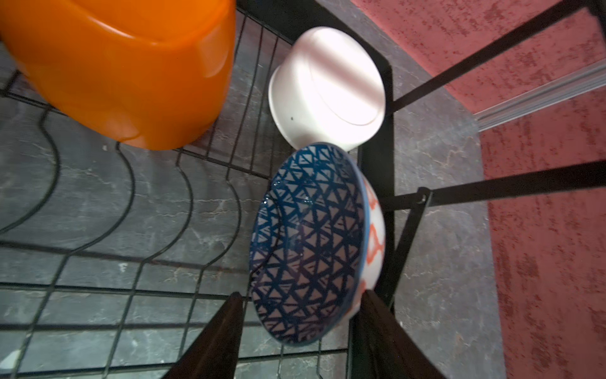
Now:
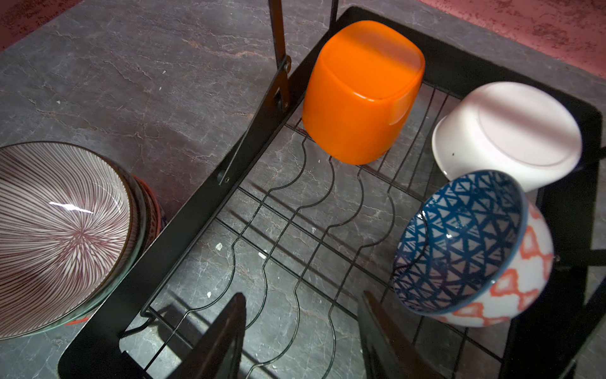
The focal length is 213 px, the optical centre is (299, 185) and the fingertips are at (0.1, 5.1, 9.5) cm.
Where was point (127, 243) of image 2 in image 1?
out of view
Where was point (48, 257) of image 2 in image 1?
out of view
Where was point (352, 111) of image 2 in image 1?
[124, 61]
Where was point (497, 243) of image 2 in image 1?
[339, 211]
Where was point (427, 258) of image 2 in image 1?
[283, 240]
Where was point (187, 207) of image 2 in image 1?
out of view
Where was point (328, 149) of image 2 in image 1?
[106, 129]
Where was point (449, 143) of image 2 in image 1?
[286, 104]
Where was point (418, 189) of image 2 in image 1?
[264, 159]
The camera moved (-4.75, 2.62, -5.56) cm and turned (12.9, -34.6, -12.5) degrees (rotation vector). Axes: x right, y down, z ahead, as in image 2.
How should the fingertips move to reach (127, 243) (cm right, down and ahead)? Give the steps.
In image 1: out of view, so can't triangulate
Depth: about 14.1 cm
Right of the camera: about -11.4 cm
Down from the camera: about 3.6 cm
From the fingertips = (right, down, depth) - fingertips = (-11.4, 3.6, 14.1) - (0.1, 5.1, 9.5) = (-11.5, -1.5, 4.6) cm
Would closing now pinch that exact spot? no
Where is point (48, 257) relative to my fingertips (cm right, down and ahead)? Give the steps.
In image 1: out of view, so can't triangulate
Depth: about 16.5 cm
Right of the camera: about -19.5 cm
Down from the camera: about 5.2 cm
From the fingertips = (right, down, depth) - fingertips = (-19.5, 5.2, 16.5) - (0.1, 5.1, 9.5) = (-19.6, 0.1, 7.0) cm
Would closing now pinch that exact spot? no
